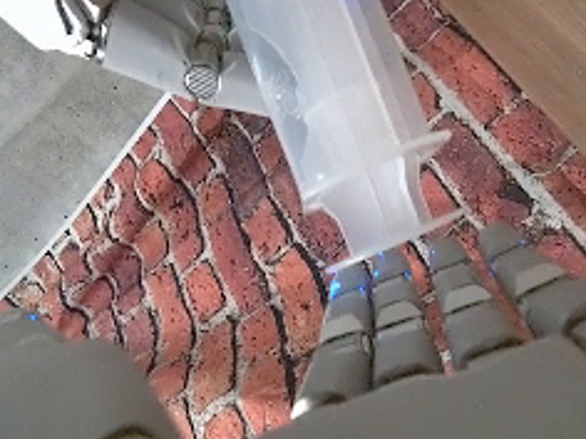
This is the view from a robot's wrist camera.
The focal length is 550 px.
larger camera distance the spot at pixel (271, 395) or the spot at pixel (172, 244) - the spot at pixel (172, 244)
viewer distance to the syringe seen at (338, 60) - 7.2 inches
